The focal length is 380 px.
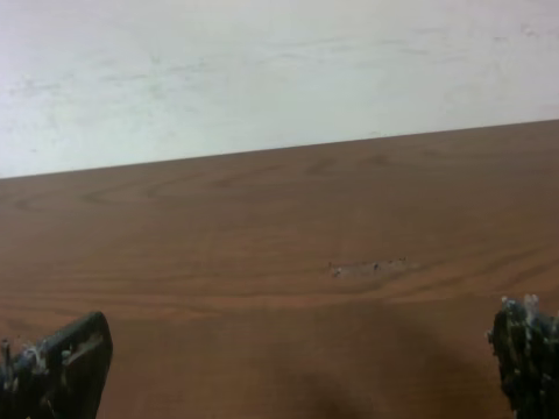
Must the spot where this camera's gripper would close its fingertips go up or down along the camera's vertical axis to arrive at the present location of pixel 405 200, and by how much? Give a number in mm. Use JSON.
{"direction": "up", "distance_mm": 45}

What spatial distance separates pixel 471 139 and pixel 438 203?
0.642 feet

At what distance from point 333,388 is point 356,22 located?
46.9cm

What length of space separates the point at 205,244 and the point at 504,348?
1.193ft

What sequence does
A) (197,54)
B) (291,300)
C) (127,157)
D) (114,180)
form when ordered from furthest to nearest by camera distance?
(127,157) → (114,180) → (197,54) → (291,300)

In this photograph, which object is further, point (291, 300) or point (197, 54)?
point (197, 54)

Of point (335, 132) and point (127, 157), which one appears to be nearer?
point (335, 132)

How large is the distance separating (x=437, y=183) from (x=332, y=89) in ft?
0.710

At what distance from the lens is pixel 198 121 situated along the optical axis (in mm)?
611

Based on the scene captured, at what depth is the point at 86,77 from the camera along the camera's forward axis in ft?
1.912

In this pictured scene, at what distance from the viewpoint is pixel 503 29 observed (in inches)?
20.14

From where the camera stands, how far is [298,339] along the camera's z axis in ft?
0.981

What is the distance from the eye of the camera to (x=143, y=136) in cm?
63.1

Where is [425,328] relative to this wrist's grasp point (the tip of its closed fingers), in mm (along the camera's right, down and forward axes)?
(111, 58, 194)

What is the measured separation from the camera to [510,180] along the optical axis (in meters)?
0.449

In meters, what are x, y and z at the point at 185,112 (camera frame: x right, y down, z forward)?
(-0.148, -0.154, 0.604)

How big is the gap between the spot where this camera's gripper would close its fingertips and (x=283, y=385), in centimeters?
19.5

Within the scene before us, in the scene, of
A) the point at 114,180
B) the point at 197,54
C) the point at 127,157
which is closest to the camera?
the point at 197,54

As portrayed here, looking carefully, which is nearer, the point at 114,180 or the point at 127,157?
the point at 114,180

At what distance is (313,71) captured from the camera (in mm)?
557

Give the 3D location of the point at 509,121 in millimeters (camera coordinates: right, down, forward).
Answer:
(364, -139, 580)

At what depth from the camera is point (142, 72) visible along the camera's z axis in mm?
574

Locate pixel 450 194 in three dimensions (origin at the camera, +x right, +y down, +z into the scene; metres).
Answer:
(0.203, -0.017, 0.440)

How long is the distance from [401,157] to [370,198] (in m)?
0.119

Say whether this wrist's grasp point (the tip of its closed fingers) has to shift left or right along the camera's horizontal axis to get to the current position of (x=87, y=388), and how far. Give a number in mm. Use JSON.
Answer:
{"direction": "left", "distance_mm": 47}

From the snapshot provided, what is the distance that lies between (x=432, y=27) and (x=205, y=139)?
14.94 inches

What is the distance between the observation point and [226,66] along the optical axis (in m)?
0.562
